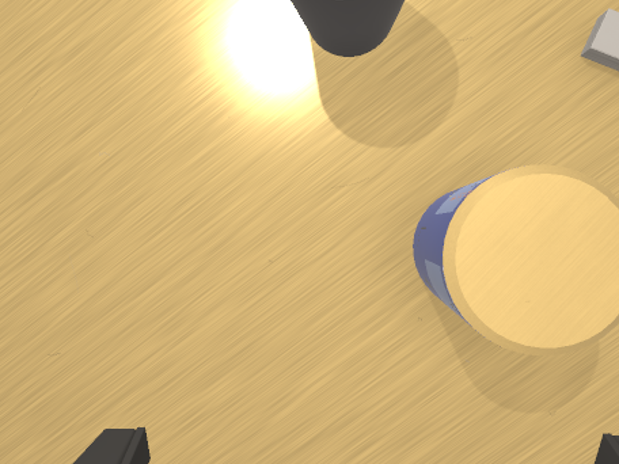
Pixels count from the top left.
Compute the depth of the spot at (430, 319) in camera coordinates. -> about 294 mm
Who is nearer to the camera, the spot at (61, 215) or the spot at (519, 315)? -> the spot at (519, 315)
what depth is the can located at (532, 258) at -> about 182 mm
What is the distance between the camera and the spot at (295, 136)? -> about 301 mm
